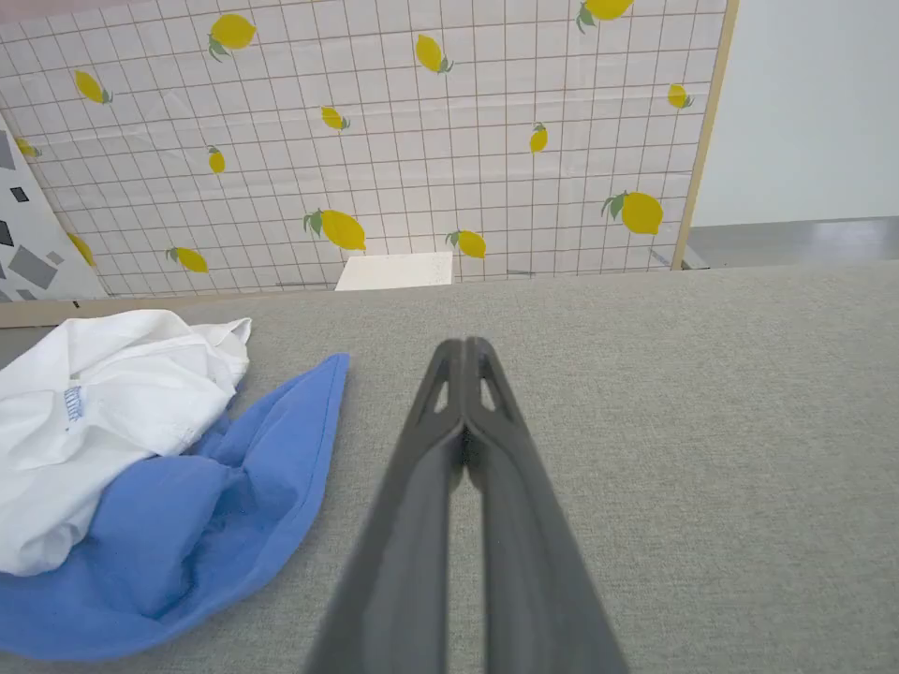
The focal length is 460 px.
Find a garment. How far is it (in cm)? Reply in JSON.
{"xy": [205, 516], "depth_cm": 19.4}
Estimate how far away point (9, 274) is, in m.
1.00
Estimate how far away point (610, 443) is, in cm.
26.0
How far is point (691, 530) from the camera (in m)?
0.22
